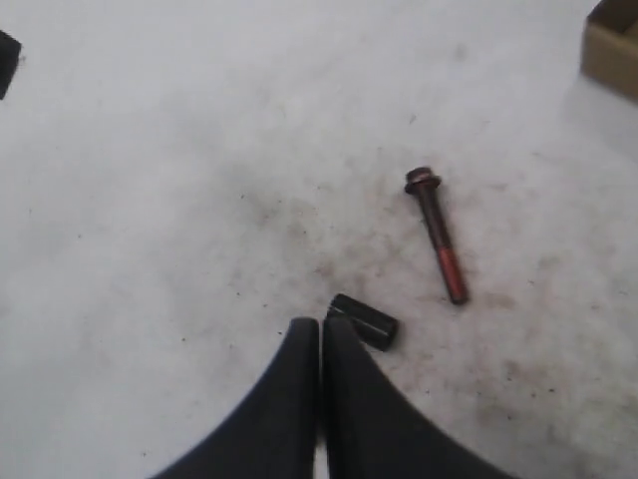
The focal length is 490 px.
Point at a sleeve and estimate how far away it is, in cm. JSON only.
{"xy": [366, 321], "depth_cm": 25.6}
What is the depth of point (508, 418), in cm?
23.0
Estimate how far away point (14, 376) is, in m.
0.340
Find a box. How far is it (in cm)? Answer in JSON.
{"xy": [613, 51], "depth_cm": 23.9}
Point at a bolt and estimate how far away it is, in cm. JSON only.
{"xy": [439, 235], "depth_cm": 26.7}
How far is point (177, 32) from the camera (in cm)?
42.4
